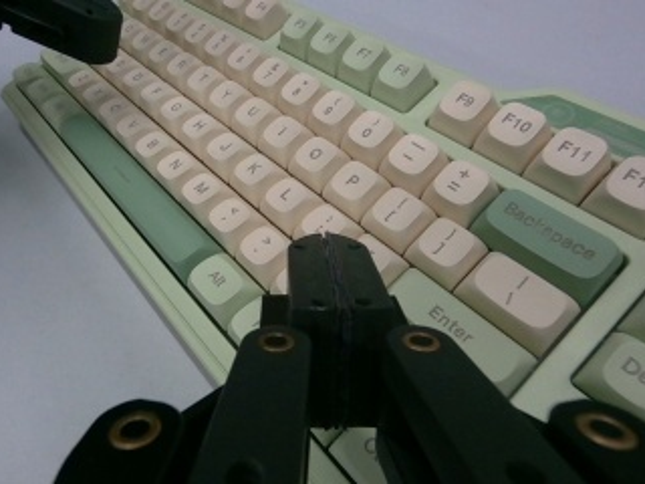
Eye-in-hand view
the green Backspace key at 555,243 - width - 0.017 metres
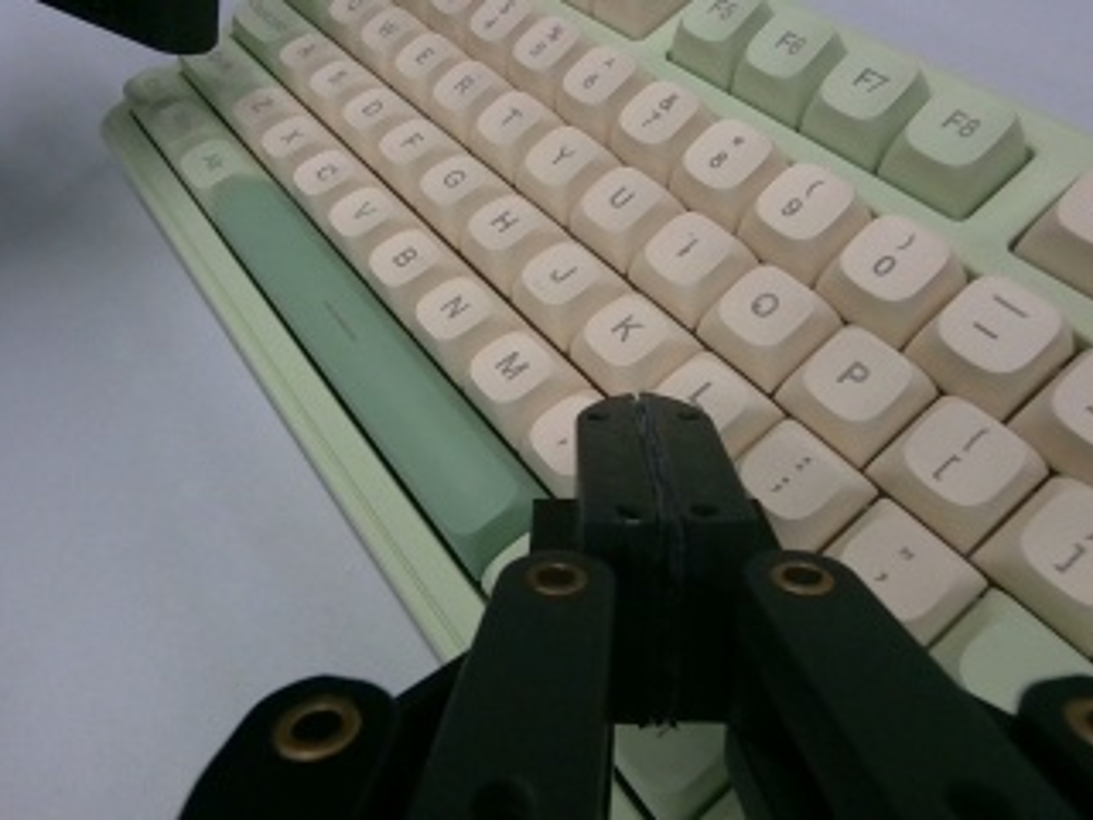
the key at 804,387 - width - 0.017 metres
